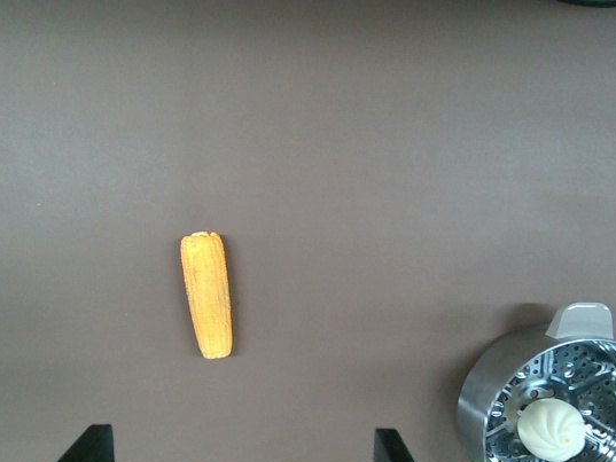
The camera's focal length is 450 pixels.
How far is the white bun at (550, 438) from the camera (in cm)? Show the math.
Real span ~ 7.8 cm
Edge pixels: (550, 398), (550, 461)
Span in the image = 461 - 398 = 63 px
Distance = focal length * real span / span in the image = 450 * 7.8 / 63 = 55.7 cm
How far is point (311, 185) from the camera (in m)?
0.550
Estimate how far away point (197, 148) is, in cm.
54.2
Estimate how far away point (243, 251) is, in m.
0.561
